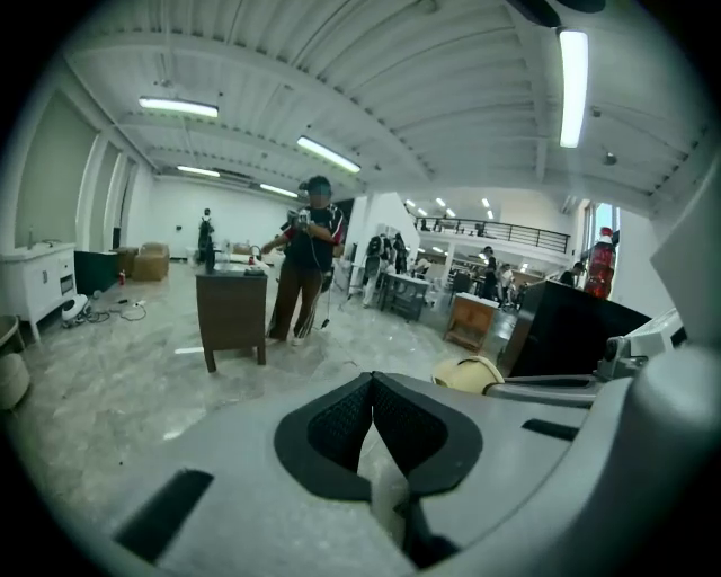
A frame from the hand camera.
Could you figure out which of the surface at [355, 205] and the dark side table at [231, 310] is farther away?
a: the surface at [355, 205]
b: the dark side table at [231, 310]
a
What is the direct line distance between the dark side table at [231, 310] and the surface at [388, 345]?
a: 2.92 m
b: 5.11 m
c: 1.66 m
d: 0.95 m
c
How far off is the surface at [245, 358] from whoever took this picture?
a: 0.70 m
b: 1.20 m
b
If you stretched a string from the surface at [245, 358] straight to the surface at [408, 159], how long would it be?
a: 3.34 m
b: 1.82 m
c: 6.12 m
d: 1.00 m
a
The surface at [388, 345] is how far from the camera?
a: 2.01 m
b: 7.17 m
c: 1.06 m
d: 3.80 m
a
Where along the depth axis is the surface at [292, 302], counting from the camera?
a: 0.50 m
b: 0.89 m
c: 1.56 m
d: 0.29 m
c
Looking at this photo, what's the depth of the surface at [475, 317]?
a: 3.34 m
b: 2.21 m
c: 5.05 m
b
